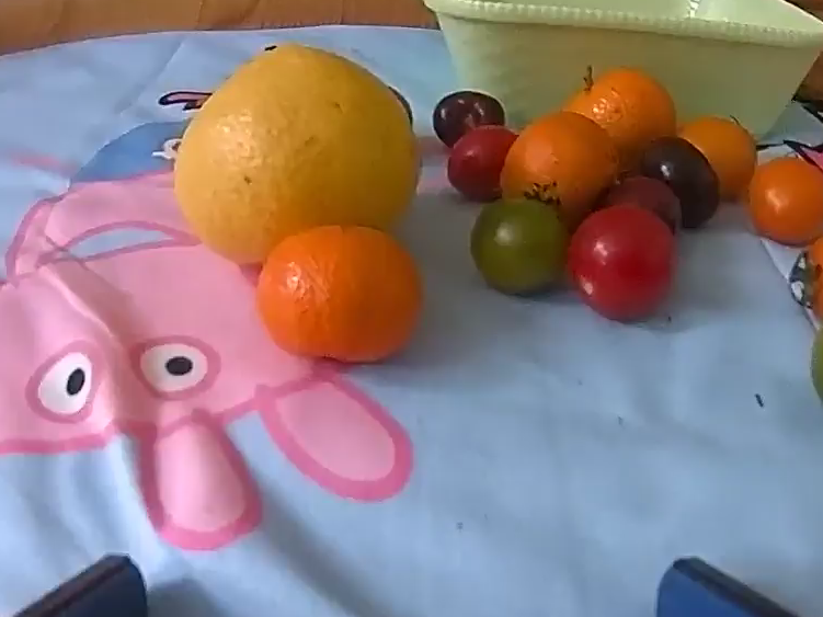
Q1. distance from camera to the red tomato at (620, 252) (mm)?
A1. 202 millimeters

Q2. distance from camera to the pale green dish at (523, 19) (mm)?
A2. 271 millimeters

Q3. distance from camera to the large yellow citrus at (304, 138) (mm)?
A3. 191 millimeters

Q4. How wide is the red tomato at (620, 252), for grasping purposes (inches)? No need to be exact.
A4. 1 inch

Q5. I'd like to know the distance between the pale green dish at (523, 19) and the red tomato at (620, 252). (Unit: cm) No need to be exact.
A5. 12 centimeters

